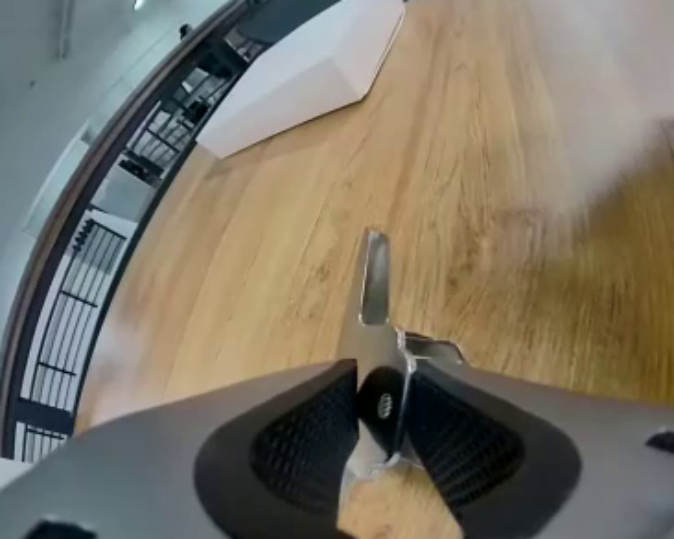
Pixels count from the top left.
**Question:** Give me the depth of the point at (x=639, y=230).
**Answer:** 7.9 cm.

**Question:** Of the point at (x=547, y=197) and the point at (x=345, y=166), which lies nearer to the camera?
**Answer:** The point at (x=547, y=197).

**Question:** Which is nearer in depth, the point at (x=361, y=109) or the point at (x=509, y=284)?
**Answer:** The point at (x=509, y=284).

